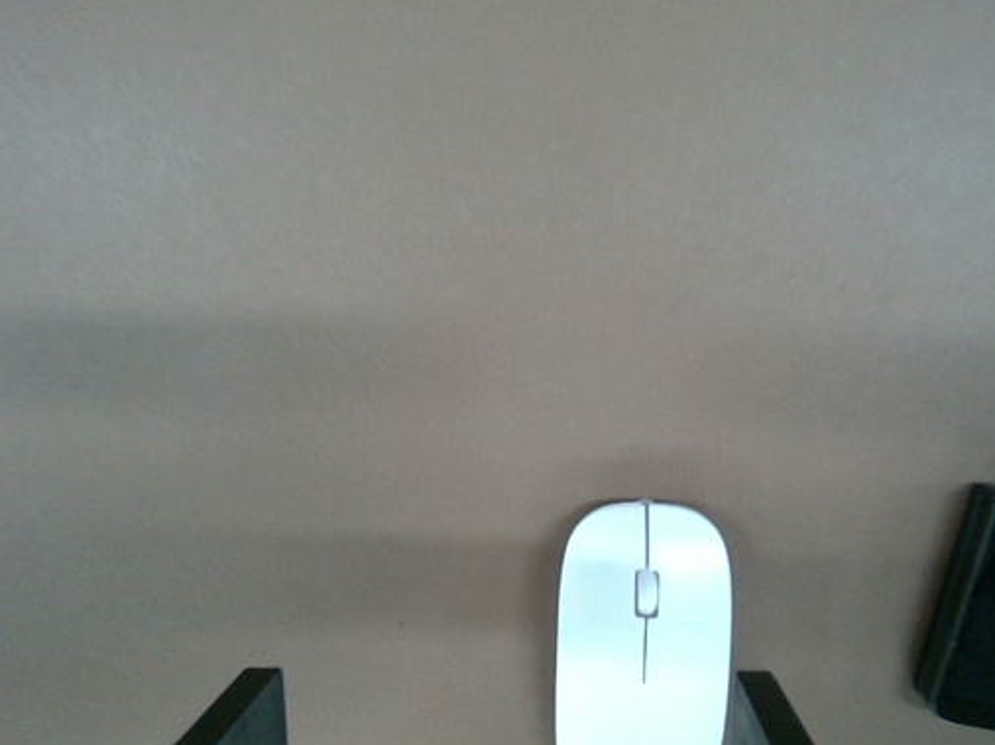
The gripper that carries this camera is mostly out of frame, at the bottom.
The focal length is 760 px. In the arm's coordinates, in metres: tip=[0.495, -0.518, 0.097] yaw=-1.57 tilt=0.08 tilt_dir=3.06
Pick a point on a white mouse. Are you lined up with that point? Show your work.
White mouse: at (643, 651)
Going straight down, the gripper lands at: (529, 555)
Error right in the picture ≈ 0.037 m
Error up in the picture ≈ -0.025 m
Picture right, in the arm's axes = (cos(yaw), sin(yaw)) = (cos(-1.57), sin(-1.57)) = (0.001, -1.000)
Picture up, in the arm's axes = (-sin(yaw), cos(yaw)) = (1.000, 0.001)
Move = error right × picture right + error up × picture up = 0.037 × (0.001, -1.000) + (-0.025) × (1.000, 0.001) = (-0.025, -0.037) m
Goal = tip + move = (0.495, -0.518) + (-0.025, -0.037) = (0.470, -0.555) m
Length of the move = √((-0.025)² + (-0.037)²) = 0.045 m
Lined up (within 0.02 m)? 0.045 ≥ 0.02, so no
